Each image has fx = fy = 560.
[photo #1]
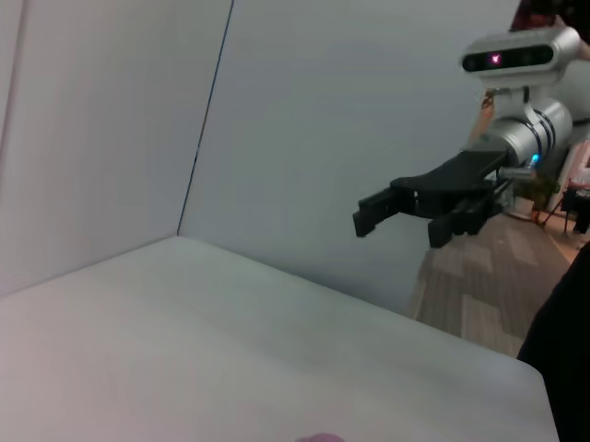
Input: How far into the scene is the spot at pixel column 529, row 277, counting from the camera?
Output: 388.1 centimetres
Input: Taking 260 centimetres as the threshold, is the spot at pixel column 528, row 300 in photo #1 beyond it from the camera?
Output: Yes
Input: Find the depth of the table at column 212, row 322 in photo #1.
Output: 65.0 centimetres
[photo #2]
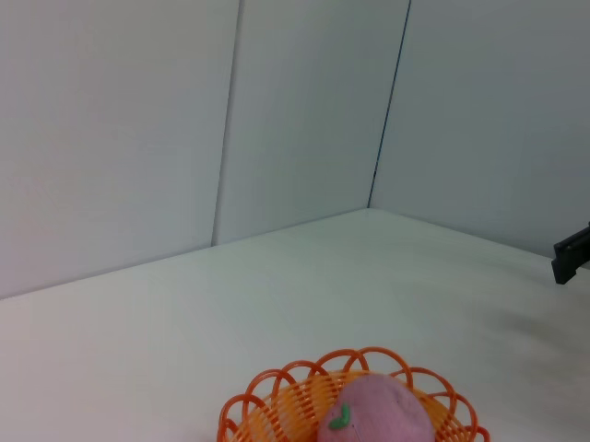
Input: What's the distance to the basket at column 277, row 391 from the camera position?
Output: 32.5 centimetres
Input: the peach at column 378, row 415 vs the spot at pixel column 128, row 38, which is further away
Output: The spot at pixel column 128, row 38
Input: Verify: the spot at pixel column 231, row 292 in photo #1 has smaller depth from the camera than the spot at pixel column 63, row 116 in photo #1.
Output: No
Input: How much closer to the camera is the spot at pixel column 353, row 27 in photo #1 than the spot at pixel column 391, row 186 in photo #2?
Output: 18.0 centimetres
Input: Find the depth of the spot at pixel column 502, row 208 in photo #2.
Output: 86.9 centimetres
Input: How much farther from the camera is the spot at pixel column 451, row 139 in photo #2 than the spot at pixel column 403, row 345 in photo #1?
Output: 15.9 centimetres
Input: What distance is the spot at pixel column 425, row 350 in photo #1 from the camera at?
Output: 73.4 centimetres
